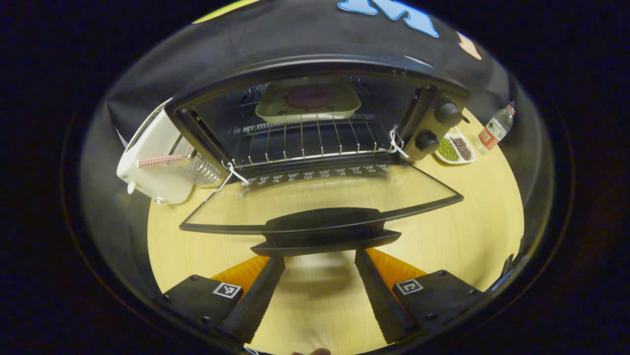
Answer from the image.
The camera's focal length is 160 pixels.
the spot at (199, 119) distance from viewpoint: 128 mm
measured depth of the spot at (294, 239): 100 mm
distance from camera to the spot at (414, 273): 77 mm
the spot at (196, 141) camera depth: 141 mm
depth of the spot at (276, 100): 257 mm
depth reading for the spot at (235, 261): 178 mm
